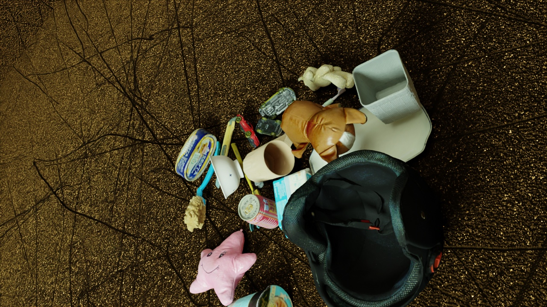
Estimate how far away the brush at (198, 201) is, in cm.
105.4
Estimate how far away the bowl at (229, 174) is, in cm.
99.8
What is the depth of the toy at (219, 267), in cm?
92.6
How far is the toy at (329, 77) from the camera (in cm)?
91.1
